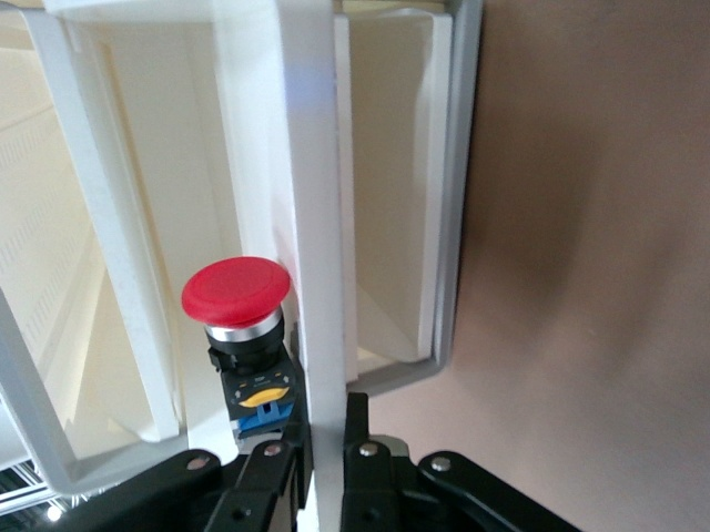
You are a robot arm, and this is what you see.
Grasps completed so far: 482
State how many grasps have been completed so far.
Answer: 482 grasps.
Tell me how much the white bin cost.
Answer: I can't tell what the white bin cost from a photo.
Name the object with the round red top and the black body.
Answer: It is a push button, the mushroom-headed kind often used as an emergency stop.
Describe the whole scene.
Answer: A black gripper reaches in from the bottom of the view, with a red-topped push button at its fingers. Behind it are white plastic bins or compartments with pale walls. A plain brownish surface fills the right side.
How far into the scene is point (600, 146), counting from the camera?
Answer: Looks like 199 mm.
